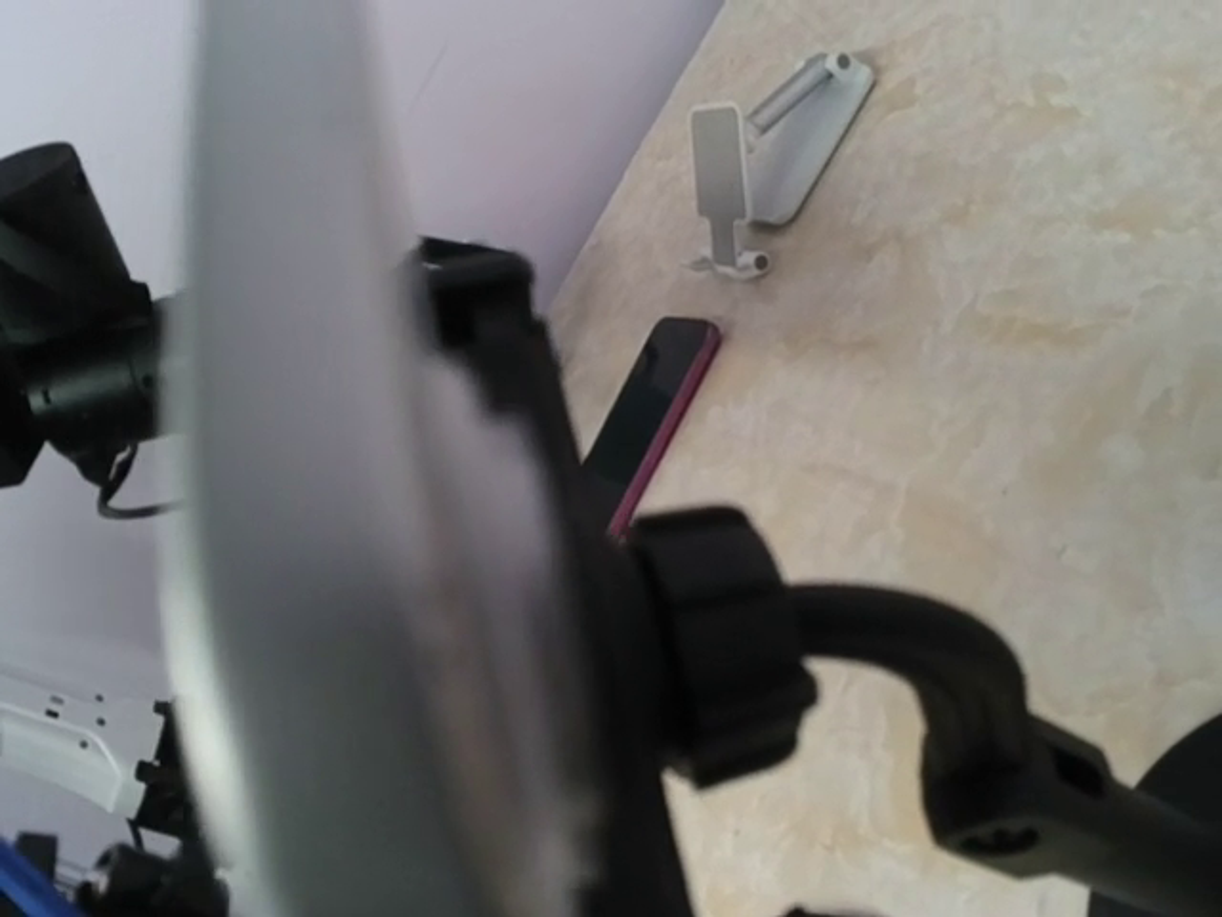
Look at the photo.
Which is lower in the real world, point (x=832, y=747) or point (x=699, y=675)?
Point (x=832, y=747) is lower.

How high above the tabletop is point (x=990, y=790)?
Its height is 15.2 centimeters.

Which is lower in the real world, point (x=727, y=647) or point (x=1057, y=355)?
It's point (x=1057, y=355).

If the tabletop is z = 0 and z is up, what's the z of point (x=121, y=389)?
Its height is 26.2 centimeters.

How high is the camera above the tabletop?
It's 25.8 centimeters up.

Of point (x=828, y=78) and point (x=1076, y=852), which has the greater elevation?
It's point (x=1076, y=852).

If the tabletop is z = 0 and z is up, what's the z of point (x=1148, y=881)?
It's 10.4 centimeters up.

